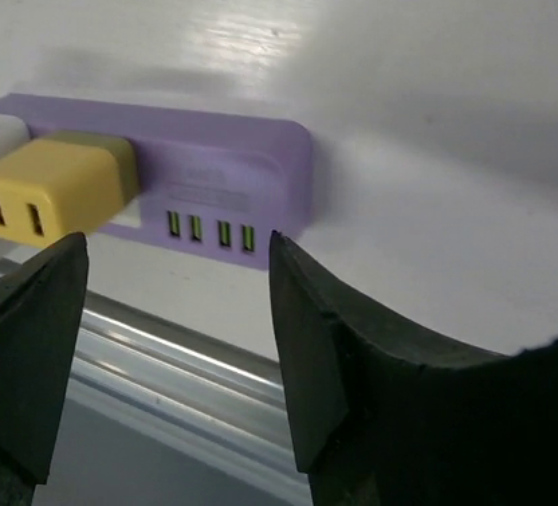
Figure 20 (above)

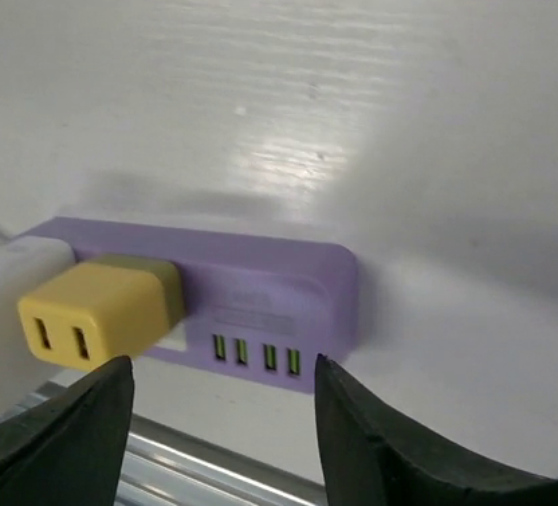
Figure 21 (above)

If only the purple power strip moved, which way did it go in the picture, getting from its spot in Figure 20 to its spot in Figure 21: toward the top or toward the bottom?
toward the bottom
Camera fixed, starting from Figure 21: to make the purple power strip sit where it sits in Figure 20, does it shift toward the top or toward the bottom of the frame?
toward the top
